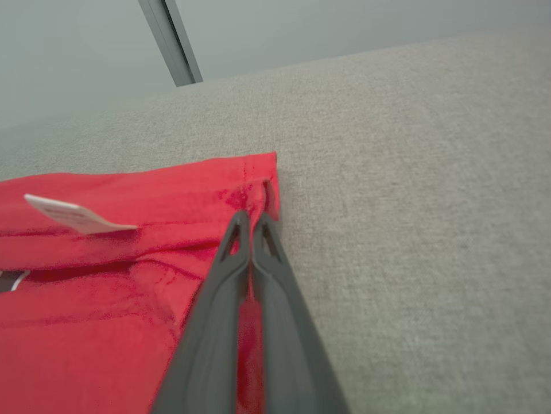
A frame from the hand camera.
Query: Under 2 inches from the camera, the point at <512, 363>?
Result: No
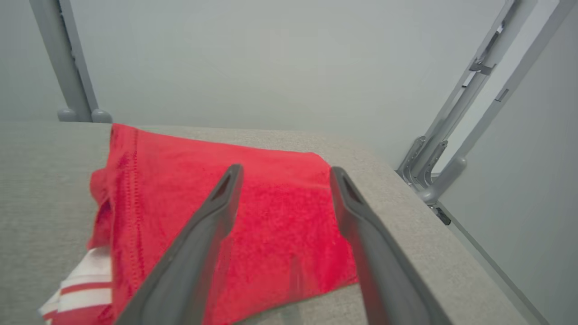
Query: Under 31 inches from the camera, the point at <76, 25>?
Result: Yes
